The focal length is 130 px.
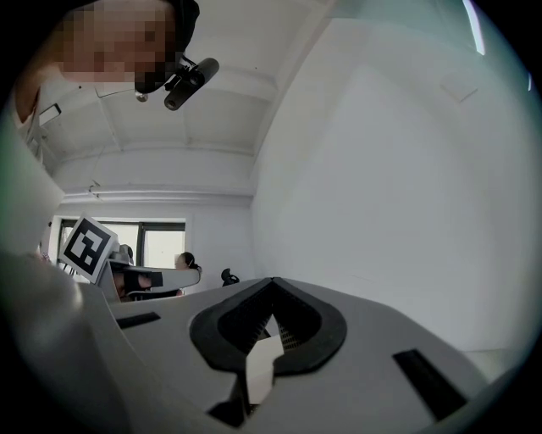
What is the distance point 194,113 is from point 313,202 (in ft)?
7.718

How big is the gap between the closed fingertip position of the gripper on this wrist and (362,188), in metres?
0.473

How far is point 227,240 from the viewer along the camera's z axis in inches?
72.59

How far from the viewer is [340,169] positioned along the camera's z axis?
493 millimetres

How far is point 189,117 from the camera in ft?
5.187

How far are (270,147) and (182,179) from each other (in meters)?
1.537

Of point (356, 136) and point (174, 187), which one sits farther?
point (174, 187)

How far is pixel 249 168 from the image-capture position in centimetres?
230.1

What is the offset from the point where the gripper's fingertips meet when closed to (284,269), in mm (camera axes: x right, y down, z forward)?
(103, 358, 857)

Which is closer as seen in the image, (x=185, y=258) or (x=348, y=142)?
(x=348, y=142)

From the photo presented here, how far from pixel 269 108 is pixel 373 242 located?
7.196 feet

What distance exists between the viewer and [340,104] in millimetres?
435

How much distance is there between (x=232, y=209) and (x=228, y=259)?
2.568 ft

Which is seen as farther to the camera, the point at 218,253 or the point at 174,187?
the point at 218,253

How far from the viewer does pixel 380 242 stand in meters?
0.341

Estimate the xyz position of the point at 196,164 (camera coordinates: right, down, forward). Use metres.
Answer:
(-1.317, -0.920, 1.946)

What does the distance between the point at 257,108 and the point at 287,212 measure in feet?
6.271

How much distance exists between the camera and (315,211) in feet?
2.136

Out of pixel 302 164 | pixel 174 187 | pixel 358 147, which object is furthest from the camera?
pixel 174 187

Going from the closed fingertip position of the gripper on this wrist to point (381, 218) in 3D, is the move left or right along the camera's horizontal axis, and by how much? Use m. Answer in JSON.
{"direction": "right", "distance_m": 0.359}

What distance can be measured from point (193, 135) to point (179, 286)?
9.064 ft

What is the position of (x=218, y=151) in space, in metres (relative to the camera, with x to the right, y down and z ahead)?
(-1.025, -1.251, 2.181)

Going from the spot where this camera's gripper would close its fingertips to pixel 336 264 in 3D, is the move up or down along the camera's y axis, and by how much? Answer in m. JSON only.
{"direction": "down", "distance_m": 0.154}

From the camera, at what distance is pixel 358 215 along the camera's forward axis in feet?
1.388

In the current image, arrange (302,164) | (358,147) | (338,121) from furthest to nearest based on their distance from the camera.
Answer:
1. (302,164)
2. (338,121)
3. (358,147)

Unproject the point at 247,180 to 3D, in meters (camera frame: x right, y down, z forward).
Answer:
(-0.441, -0.635, 2.191)

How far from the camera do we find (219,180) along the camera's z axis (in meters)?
2.003
